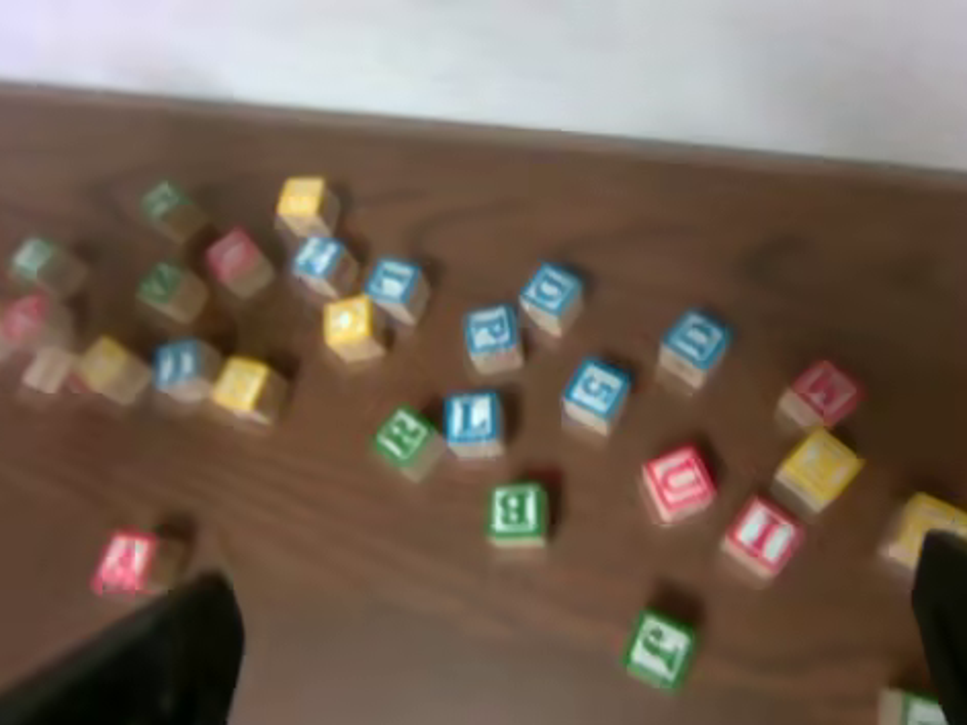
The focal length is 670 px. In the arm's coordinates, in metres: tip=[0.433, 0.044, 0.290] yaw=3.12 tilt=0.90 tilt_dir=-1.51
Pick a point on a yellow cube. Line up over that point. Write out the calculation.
Yellow cube: at (818, 470)
Where the gripper would land: (612, 676)
Error right in the picture ~ 0.113 m
Error up in the picture ~ 0.099 m
Picture right, in the arm's axes = (cos(yaw), sin(yaw)) = (cos(3.12), sin(3.12)) = (-1.000, 0.022)
Picture up, in the arm's axes = (-sin(yaw), cos(yaw)) = (-0.022, -1.000)
Move = error right * picture right + error up * picture up = 0.113 * (-1.000, 0.022) + 0.099 * (-0.022, -1.000) = (-0.115, -0.097) m
Target = tip + move = (0.433, 0.044) + (-0.115, -0.097) = (0.318, -0.053) m
Length of the move = sqrt((-0.115)**2 + (-0.097)**2) = 0.150 m
Lined up already (within 0.02 m)? 0.150 >= 0.02, so no
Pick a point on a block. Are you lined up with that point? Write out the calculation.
Block: at (658, 652)
Where the gripper would land: (612, 676)
Error right in the picture ~ 0.024 m
Error up in the picture ~ 0.011 m
Picture right, in the arm's axes = (cos(yaw), sin(yaw)) = (cos(3.12), sin(3.12)) = (-1.000, 0.022)
Picture up, in the arm's axes = (-sin(yaw), cos(yaw)) = (-0.022, -1.000)
Move = error right * picture right + error up * picture up = 0.024 * (-1.000, 0.022) + 0.011 * (-0.022, -1.000) = (-0.024, -0.010) m
Target = tip + move = (0.433, 0.044) + (-0.024, -0.010) = (0.409, 0.034) m
Length of the move = sqrt((-0.024)**2 + (-0.010)**2) = 0.026 m
Lined up (within 0.02 m)? 0.026 >= 0.02, so no
